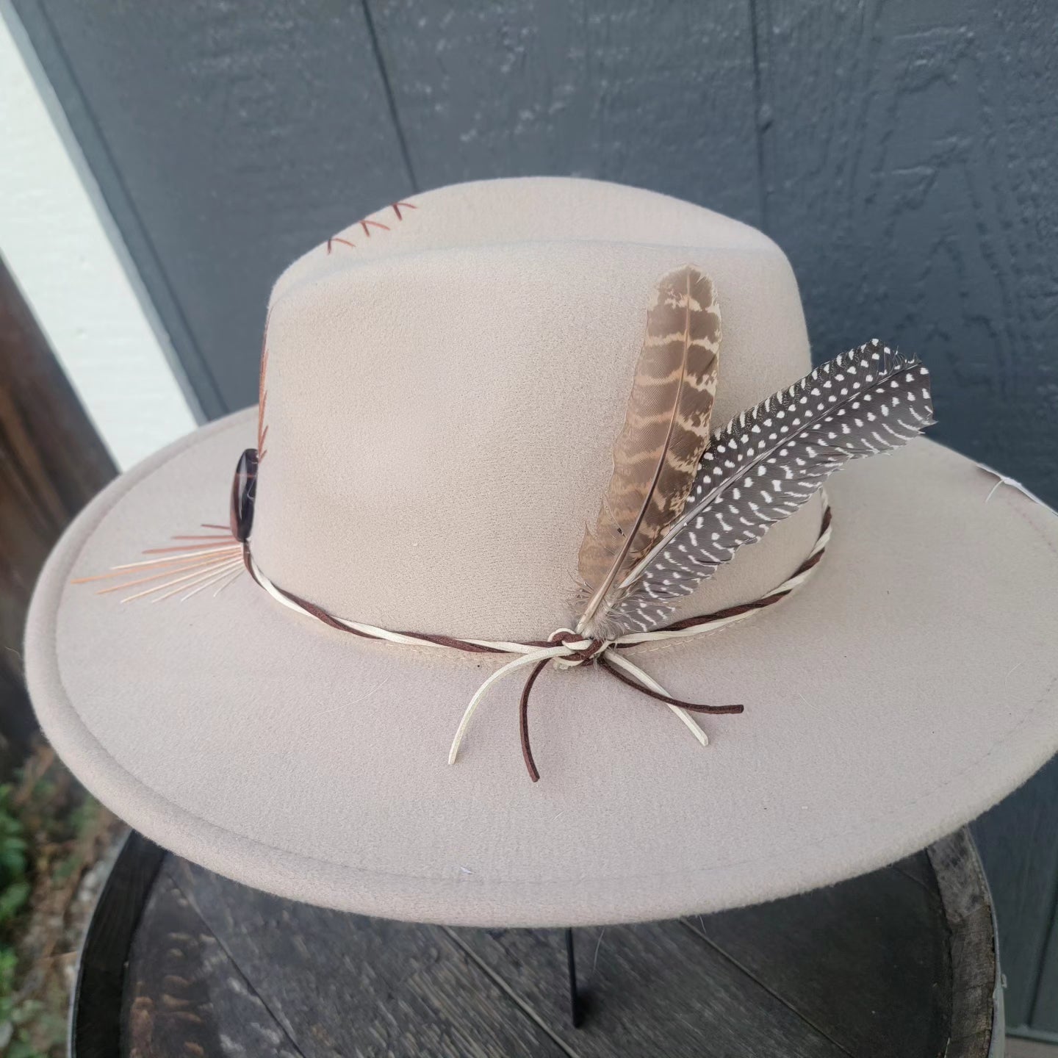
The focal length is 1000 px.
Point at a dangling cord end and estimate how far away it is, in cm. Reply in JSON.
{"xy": [526, 721], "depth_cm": 30.9}
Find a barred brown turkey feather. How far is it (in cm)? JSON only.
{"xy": [654, 437], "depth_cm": 29.7}
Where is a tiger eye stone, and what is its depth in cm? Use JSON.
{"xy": [243, 495], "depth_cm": 40.5}
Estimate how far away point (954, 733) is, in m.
0.311
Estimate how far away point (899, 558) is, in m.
0.375
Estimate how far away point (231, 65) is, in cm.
52.8
